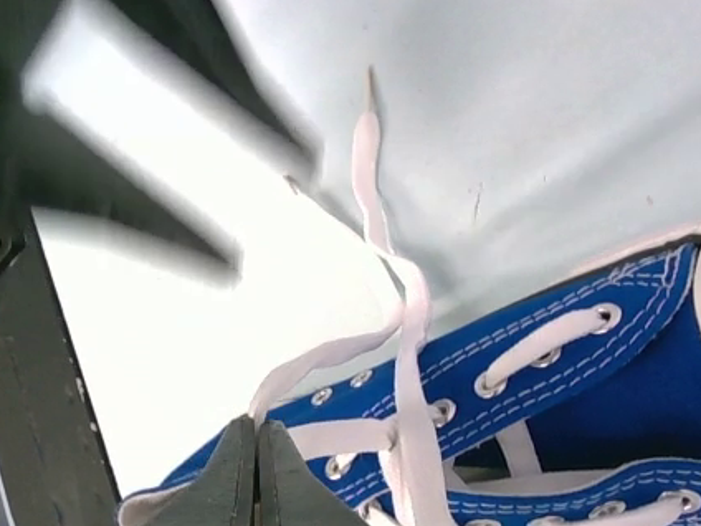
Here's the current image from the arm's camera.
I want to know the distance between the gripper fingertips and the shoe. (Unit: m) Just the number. 0.092
